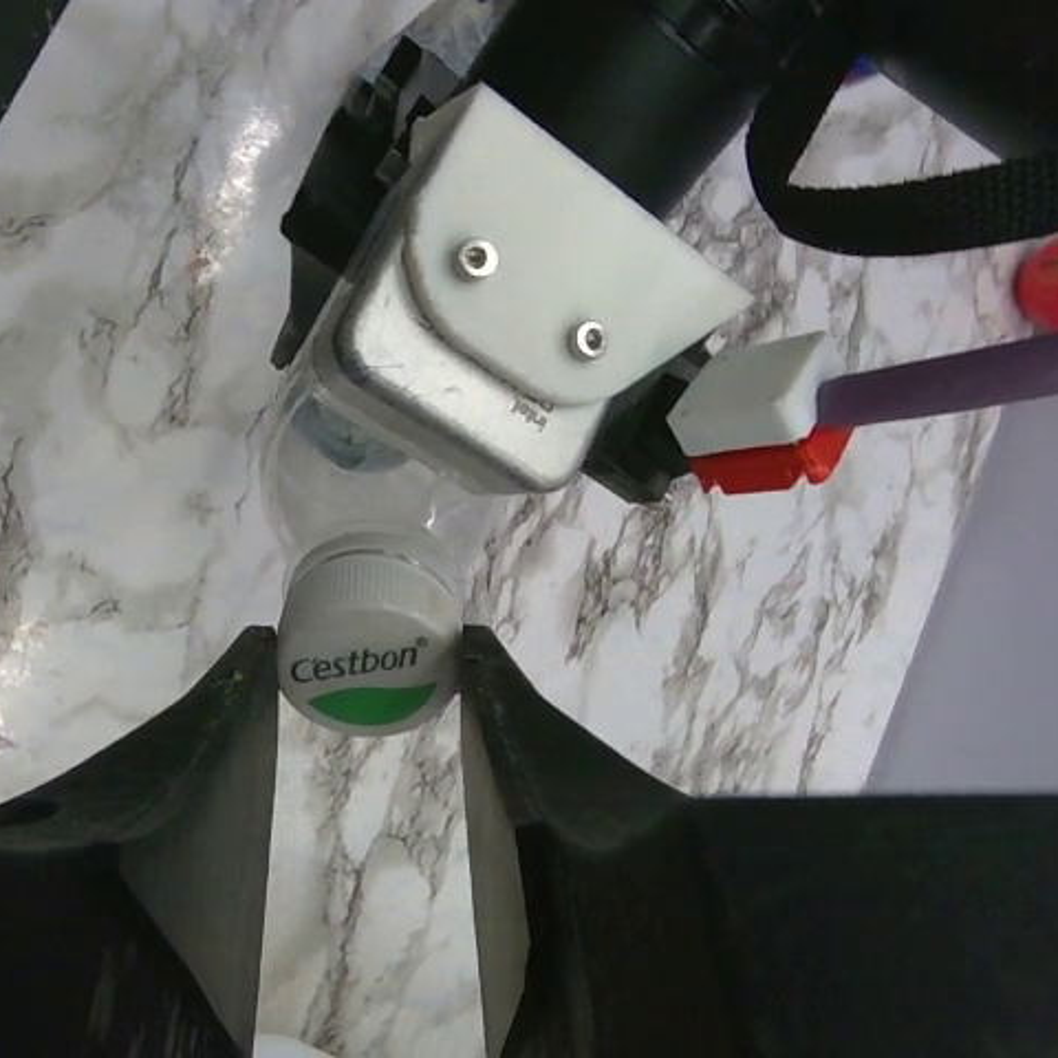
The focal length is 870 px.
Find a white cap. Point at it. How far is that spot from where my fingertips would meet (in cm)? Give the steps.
Where the fingertips would meet: pixel (371, 648), depth: about 14.9 cm
White cap: pixel (369, 627), depth: about 13.7 cm
Forward = object depth - fingertip depth = 13.7 - 14.9 = -1.2 cm
Right of the fingertips: about 0.0 cm
Down from the fingertips: about -0.5 cm
Total distance = sqrt(forward^2 + right^2 + down^2) = sqrt((-1.2)^2 + 0.0^2 + (-0.5)^2) = 1.3 cm
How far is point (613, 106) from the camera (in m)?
0.169
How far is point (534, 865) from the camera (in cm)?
6.4
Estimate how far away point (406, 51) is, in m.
0.217
